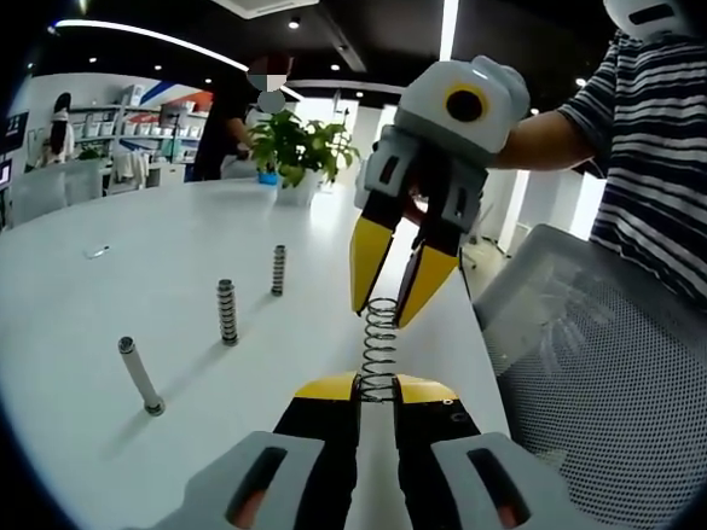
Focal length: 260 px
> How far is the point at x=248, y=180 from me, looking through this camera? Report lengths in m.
Looks like 1.334 m.
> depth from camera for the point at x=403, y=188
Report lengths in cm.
Around 14.9 cm.
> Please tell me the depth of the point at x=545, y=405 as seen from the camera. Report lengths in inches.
It's about 6.5 in away.
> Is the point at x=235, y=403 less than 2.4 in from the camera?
no
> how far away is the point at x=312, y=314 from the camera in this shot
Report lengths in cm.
I'd estimate 27.1 cm.
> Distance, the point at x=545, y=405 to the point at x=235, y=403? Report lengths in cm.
Straight line: 27.1 cm.
